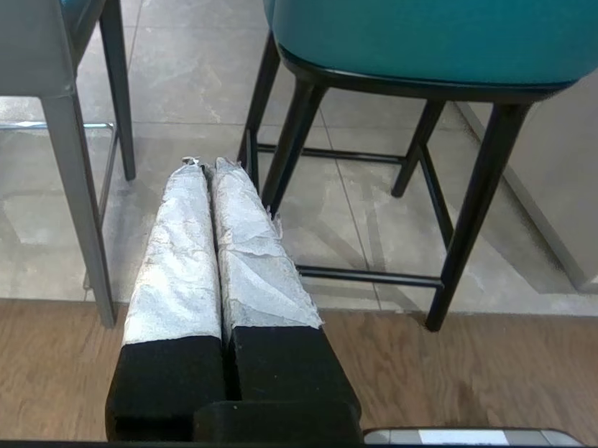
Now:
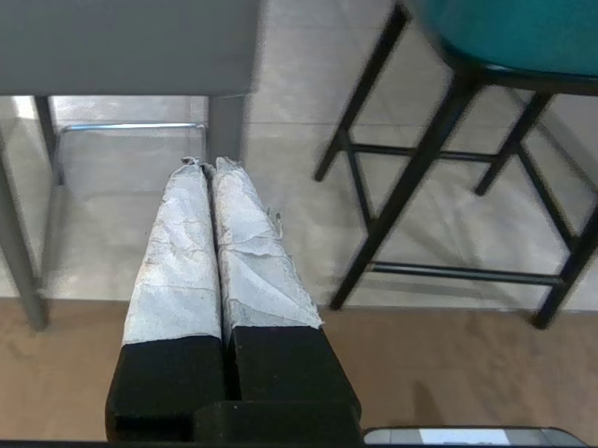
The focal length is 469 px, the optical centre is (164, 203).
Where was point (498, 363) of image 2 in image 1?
[385, 365]
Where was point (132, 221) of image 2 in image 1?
[45, 220]
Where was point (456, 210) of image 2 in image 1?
[370, 211]
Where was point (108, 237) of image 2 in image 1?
[19, 235]
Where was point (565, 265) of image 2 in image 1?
[444, 267]
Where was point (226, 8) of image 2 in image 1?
[20, 11]
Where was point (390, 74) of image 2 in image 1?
hidden
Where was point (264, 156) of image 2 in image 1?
[187, 157]
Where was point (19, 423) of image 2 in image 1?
out of view
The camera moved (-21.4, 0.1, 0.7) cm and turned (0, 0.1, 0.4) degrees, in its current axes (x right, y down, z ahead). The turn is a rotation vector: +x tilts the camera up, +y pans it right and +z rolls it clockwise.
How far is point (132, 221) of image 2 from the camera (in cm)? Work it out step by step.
In image 1: (45, 220)
Lens distortion: small
With the camera's turn undone = (45, 220) rotated by (0, -0.1, -0.4) degrees = (44, 221)
Parallax in x = 44 - 132 = -88 px
Pixels from centre = 44 - 164 = -120 px
Depth = (focal length × move right - pixels from centre × move ahead) / parallax = (469 × (-21.4) - (-120) × 0.7) / (-88) = (-10036.6 - (-84)) / (-88) = -9952.6 / (-88) = 113.1 cm
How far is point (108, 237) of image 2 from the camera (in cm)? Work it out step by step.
In image 1: (19, 235)
Lens distortion: small
With the camera's turn undone = (19, 235) rotated by (0, -0.1, -0.4) degrees = (18, 236)
Parallax in x = 18 - 108 = -90 px
Pixels from centre = 18 - 164 = -146 px
Depth = (focal length × move right - pixels from centre × move ahead) / parallax = (469 × (-21.4) - (-146) × 0.7) / (-90) = (-10036.6 - (-102.2)) / (-90) = -9934.4 / (-90) = 110.4 cm
